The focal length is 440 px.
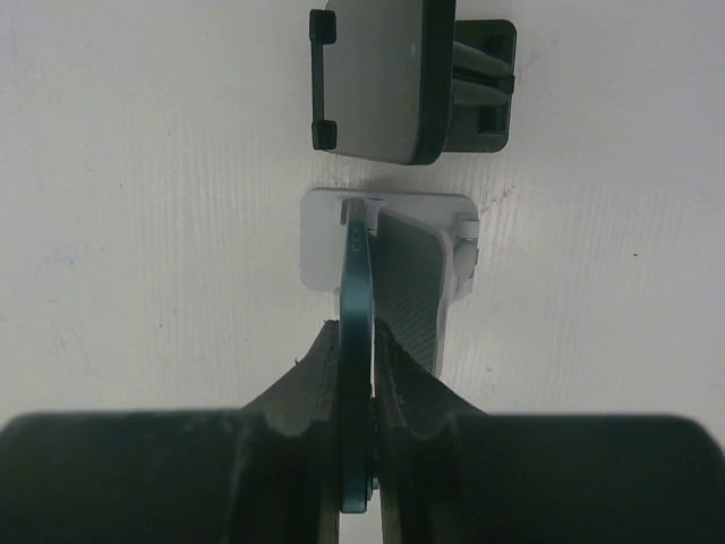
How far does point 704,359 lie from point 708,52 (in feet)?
0.600

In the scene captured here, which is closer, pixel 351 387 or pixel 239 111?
pixel 351 387

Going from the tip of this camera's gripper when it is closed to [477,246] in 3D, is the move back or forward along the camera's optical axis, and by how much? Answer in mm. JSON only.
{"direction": "forward", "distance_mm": 129}

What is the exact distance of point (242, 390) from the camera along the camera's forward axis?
32.9cm

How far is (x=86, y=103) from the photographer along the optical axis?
28.4cm

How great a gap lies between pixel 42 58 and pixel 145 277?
0.497ft

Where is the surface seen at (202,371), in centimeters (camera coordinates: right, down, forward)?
(-12.1, 6.9, 32.9)

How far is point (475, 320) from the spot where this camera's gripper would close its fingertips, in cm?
16.3

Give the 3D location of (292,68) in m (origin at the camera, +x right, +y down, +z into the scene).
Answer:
(-0.043, -0.126, 0.264)

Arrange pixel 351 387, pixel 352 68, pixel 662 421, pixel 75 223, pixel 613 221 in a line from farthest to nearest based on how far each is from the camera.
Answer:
pixel 75 223 → pixel 613 221 → pixel 352 68 → pixel 351 387 → pixel 662 421

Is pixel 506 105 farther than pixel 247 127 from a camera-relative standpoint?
No

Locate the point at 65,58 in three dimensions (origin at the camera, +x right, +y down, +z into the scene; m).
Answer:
(-0.189, -0.139, 0.278)

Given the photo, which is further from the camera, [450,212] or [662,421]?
[450,212]

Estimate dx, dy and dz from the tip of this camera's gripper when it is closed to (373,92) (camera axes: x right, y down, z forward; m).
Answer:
(0.005, -0.082, 0.004)

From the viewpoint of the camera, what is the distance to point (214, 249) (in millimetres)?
301

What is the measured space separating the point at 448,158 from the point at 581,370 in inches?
6.54

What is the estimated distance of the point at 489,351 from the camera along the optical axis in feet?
0.978

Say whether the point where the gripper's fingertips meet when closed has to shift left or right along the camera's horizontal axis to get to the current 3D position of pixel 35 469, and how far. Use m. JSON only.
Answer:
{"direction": "left", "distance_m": 0.022}

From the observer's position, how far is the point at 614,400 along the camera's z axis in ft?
0.974

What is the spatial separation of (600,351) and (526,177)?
0.413 feet

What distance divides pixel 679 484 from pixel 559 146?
26.3cm

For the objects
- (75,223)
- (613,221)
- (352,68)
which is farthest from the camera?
(75,223)

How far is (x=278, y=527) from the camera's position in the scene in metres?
0.052

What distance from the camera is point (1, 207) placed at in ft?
1.021

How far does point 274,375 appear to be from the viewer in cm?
32.3

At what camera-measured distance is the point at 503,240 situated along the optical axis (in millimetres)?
277

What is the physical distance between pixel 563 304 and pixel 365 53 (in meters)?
0.202
